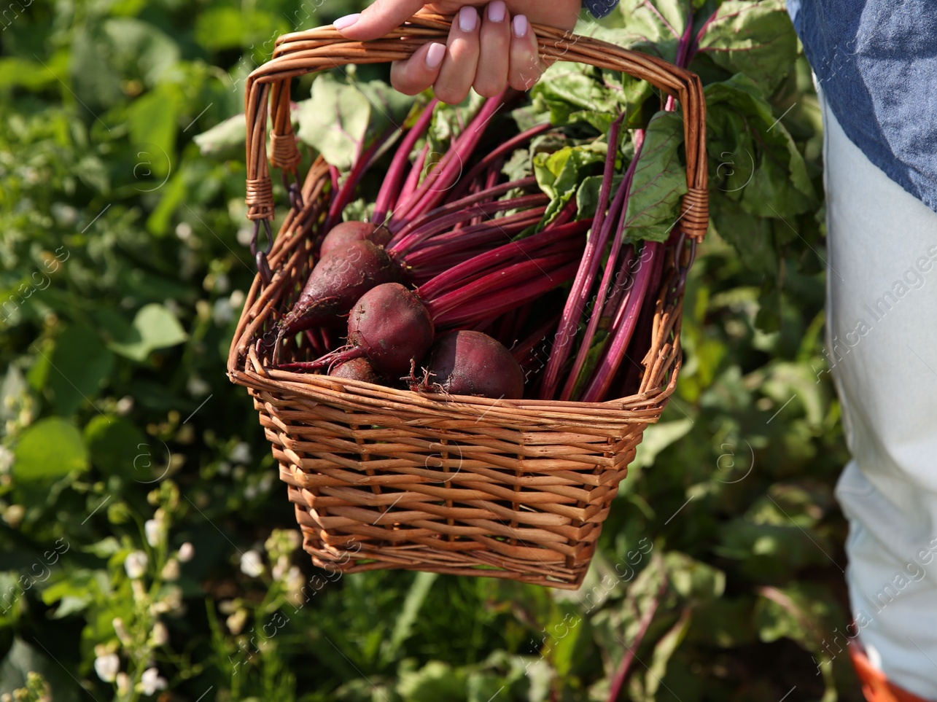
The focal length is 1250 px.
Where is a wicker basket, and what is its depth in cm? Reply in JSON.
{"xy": [442, 441], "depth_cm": 66.3}
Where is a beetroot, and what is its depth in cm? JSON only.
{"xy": [338, 285], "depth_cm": 69.9}
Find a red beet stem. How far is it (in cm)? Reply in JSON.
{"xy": [583, 273], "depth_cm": 72.7}
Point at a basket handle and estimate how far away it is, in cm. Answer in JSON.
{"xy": [412, 39], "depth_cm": 67.1}
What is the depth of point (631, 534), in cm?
92.9
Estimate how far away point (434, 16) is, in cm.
67.2
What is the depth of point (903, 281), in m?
0.712
